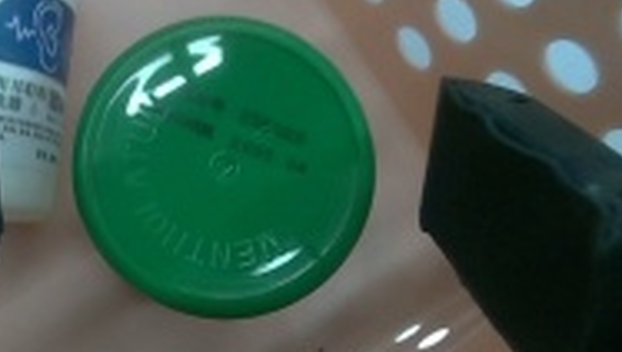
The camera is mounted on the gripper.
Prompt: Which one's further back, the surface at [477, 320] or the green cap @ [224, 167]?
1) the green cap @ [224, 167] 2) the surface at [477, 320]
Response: 2

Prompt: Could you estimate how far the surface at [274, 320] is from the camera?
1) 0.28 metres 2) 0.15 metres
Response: 2

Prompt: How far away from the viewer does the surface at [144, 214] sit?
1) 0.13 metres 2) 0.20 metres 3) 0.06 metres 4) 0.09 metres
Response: 4

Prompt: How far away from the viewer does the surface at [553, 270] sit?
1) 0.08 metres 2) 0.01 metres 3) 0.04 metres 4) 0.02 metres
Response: 1

